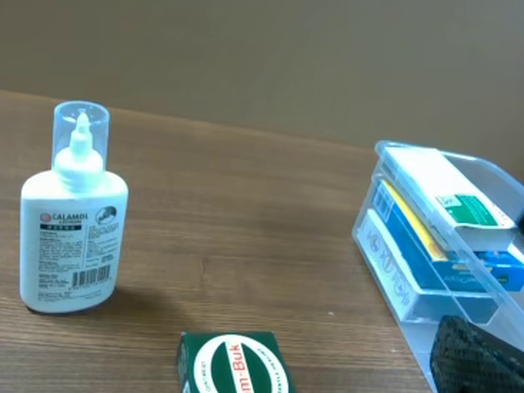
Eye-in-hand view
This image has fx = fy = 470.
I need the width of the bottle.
60 millimeters wide.
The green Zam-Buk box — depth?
Estimated at 264 millimeters.
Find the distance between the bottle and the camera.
263 millimeters.
